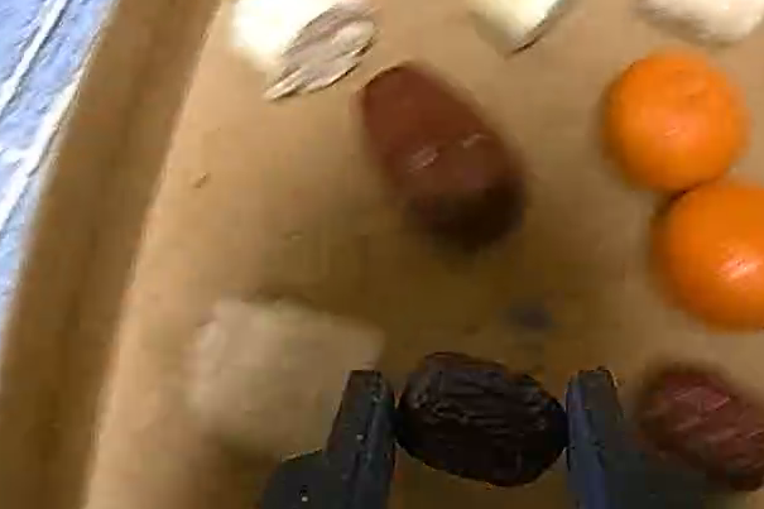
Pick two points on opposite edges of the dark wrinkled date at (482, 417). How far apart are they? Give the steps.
Physical size: about 1.9 cm
Edges: (464, 479), (498, 364)
Apparent size = sqrt((498 - 464)^2 + (479 - 364)^2) = 120 px
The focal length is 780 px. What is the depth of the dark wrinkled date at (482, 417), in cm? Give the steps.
Distance = focal length * physical size / apparent size = 780 * 1.9 / 120 = 12.3 cm
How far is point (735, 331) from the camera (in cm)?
15.9
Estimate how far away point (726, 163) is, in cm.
17.2
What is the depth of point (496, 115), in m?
0.19
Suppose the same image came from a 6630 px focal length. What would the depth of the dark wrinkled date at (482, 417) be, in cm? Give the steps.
Distance = focal length * physical size / apparent size = 6630 * 1.9 / 120 = 105.0 cm
